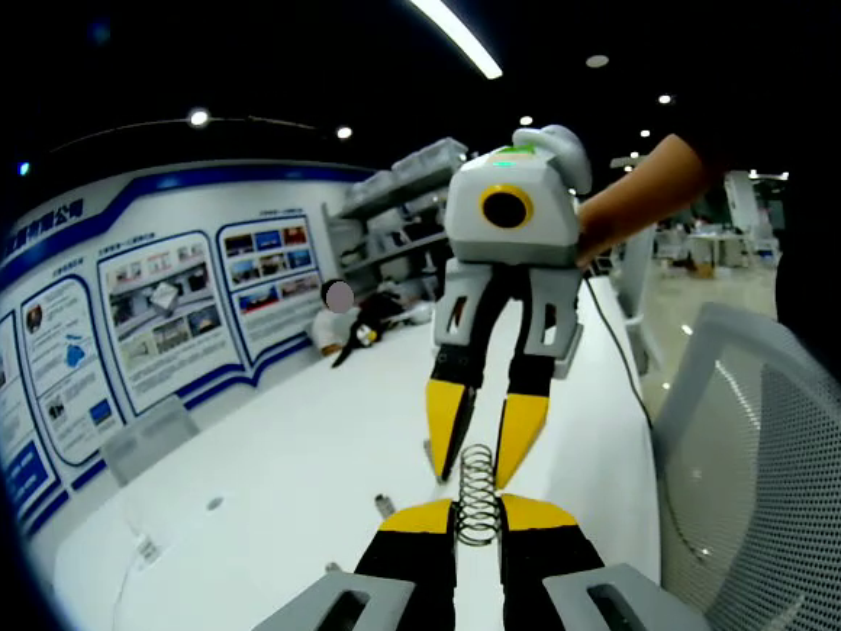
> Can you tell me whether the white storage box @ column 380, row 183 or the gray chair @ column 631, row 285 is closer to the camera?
the gray chair
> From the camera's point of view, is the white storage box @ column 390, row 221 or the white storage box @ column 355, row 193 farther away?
the white storage box @ column 390, row 221
